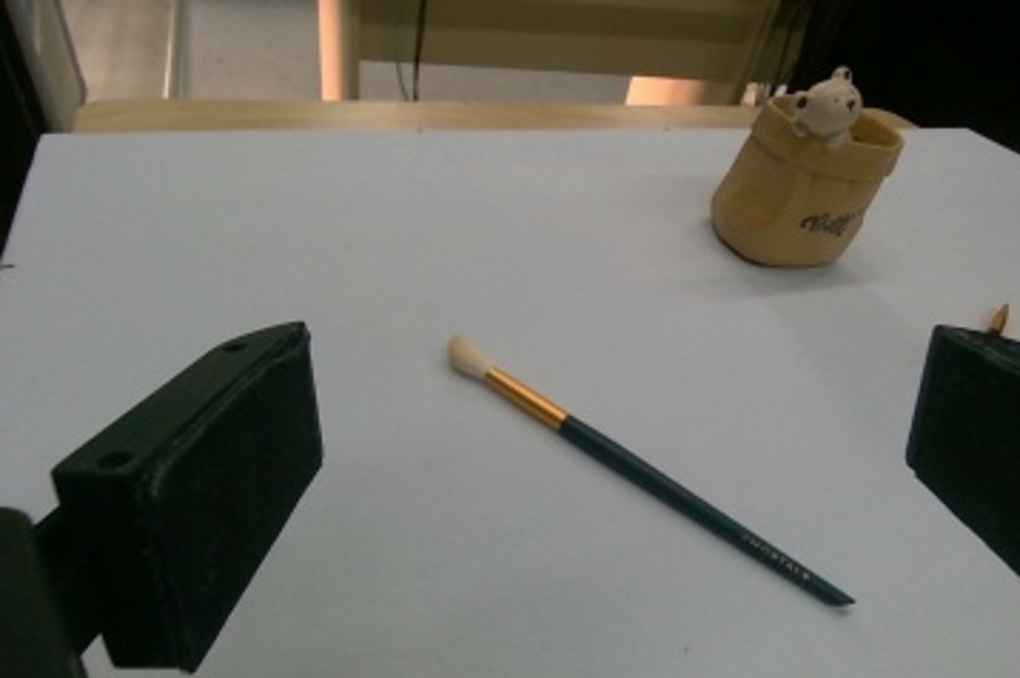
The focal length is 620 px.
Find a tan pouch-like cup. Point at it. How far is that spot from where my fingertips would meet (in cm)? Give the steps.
Where the fingertips would meet: pixel (604, 347), depth ≈ 11.2 cm
Tan pouch-like cup: pixel (802, 192), depth ≈ 32.1 cm
Forward = object depth − fingertip depth = 32.1 − 11.2 = 20.9 cm
Right of the fingertips ≈ 12.1 cm
Down from the fingertips ≈ -7.7 cm
Distance = √(forward² + right² + down²) = √(20.9² + 12.1² + (-7.7)²) = 25.3 cm
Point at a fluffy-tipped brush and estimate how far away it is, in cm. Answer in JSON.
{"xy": [645, 471], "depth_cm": 21.6}
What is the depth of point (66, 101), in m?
1.38
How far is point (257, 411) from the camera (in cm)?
7.6
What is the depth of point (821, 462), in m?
0.24
